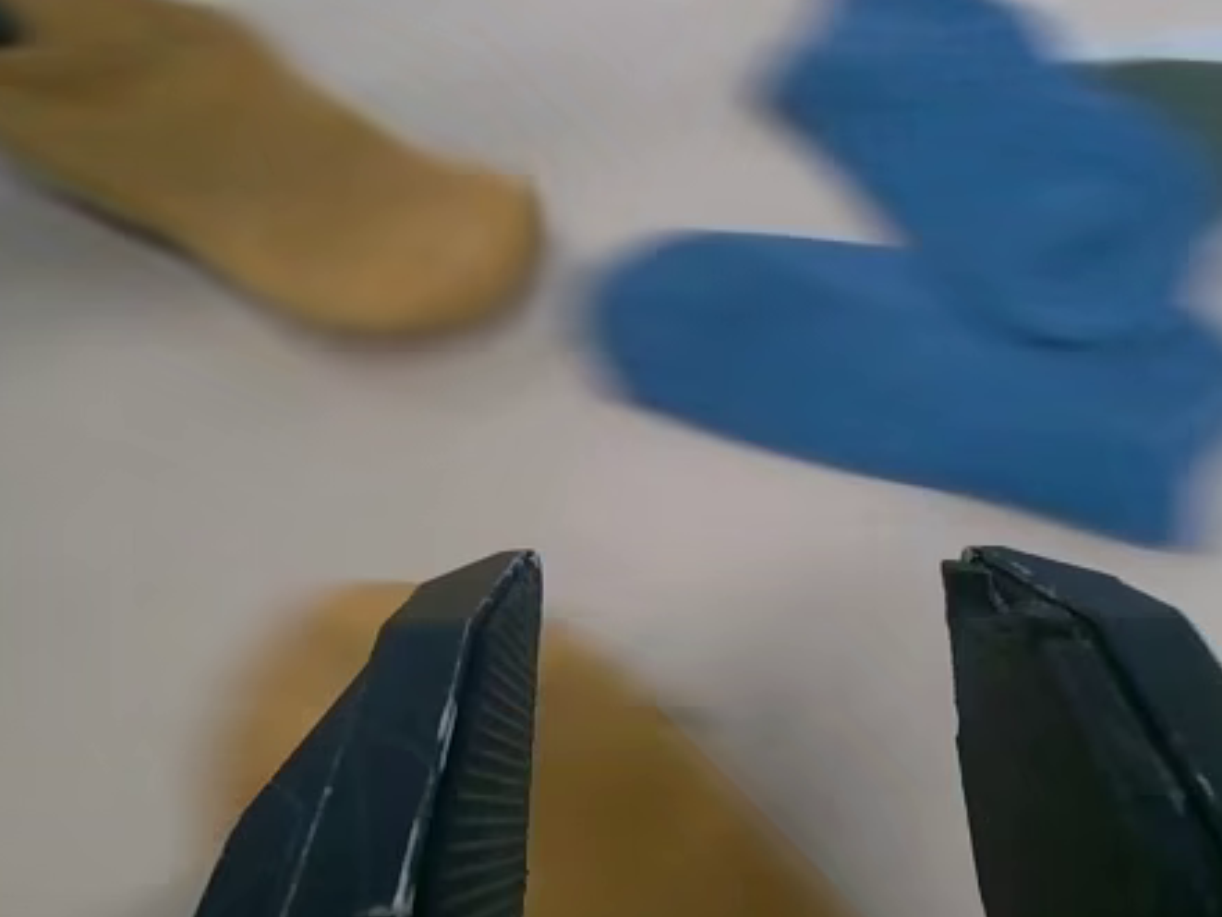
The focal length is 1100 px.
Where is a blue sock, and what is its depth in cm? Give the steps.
Position in the image: (802, 347)
Endpoints: (603, 291), (1211, 444)
Size in pixels = sqrt((1211 - 603)^2 + (444 - 291)^2) = 627 px
Real size: about 14.0 cm
Distance from the camera = focal length * real size / size in pixels = 1100 * 14.0 / 627 = 24.6 cm
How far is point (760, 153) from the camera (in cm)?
31.6
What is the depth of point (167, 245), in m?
0.257
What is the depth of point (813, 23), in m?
0.375
